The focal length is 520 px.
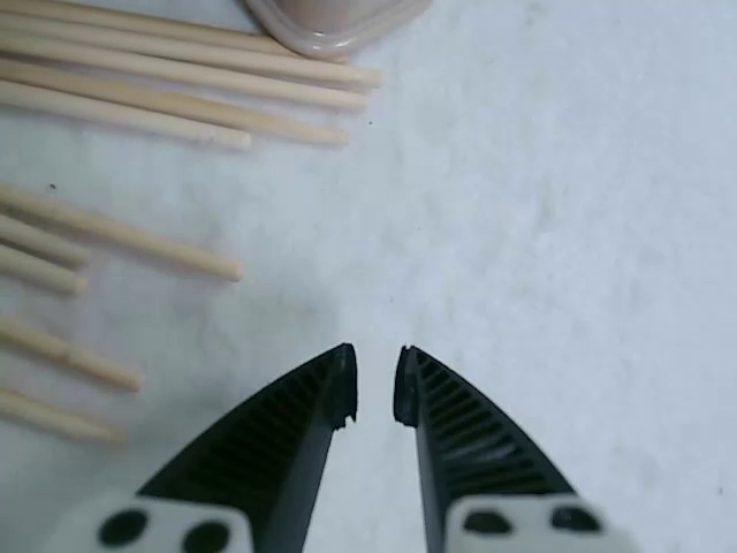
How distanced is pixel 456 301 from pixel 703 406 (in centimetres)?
14.5

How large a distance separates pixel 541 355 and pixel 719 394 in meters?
0.108

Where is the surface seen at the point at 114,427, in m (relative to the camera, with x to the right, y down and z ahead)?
(-0.093, 0.053, 0.183)

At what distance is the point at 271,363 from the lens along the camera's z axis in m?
0.200

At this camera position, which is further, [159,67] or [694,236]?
[694,236]

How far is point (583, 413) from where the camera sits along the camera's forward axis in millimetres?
240

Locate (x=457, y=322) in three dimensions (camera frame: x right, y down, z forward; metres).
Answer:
(0.034, 0.020, 0.225)

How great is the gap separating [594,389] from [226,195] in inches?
7.31

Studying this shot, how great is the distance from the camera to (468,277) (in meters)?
0.230

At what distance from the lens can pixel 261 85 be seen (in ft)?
0.676

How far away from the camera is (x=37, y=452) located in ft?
0.578

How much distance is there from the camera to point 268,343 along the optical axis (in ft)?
0.656

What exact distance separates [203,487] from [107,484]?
125 millimetres

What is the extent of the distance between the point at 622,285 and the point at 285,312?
0.166 m

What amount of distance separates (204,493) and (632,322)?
233 mm

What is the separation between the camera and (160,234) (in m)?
0.192

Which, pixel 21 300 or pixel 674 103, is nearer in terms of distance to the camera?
pixel 21 300

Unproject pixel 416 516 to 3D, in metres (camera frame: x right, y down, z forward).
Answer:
(0.015, 0.097, 0.211)

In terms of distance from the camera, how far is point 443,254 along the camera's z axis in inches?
8.94

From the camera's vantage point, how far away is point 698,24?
30.2cm

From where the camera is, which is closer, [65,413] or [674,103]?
[65,413]
